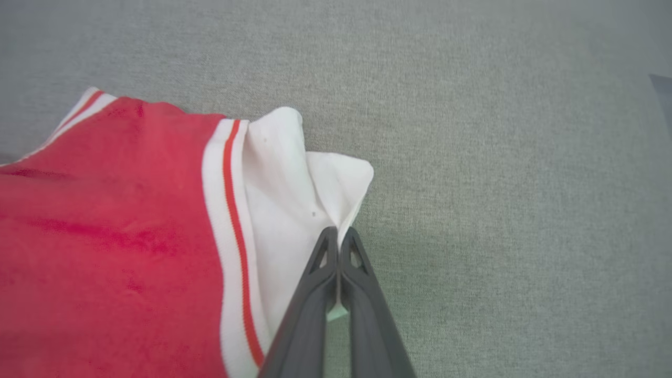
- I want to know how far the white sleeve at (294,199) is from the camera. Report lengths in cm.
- It's roughly 13cm from the lens.
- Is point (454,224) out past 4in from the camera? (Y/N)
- Y
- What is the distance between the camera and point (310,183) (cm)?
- Maybe 13cm.
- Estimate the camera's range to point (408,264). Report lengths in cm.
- 15cm.
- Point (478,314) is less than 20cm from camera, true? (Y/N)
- Y
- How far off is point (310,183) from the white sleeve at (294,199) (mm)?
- 11mm
